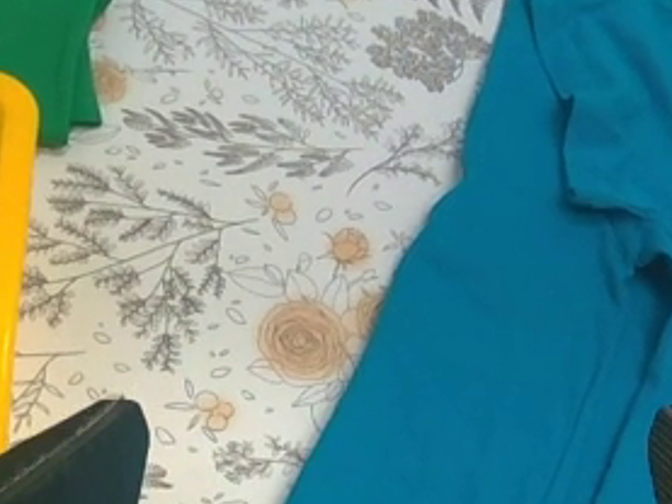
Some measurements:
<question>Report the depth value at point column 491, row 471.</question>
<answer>Along the camera's viewing axis, point column 491, row 471 is 40 cm out.</answer>
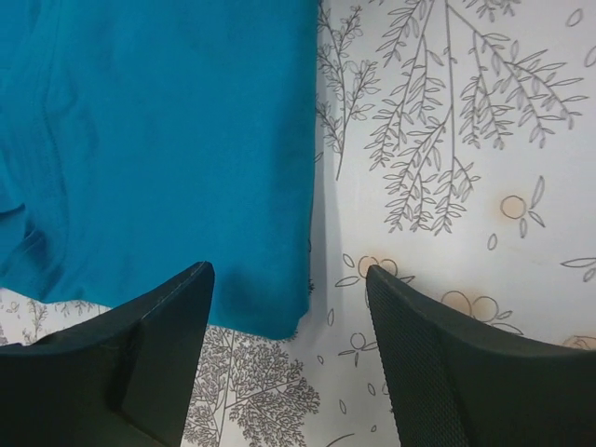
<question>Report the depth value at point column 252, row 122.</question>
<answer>Along the camera's viewing axis, point column 252, row 122 is 17 cm out.</answer>
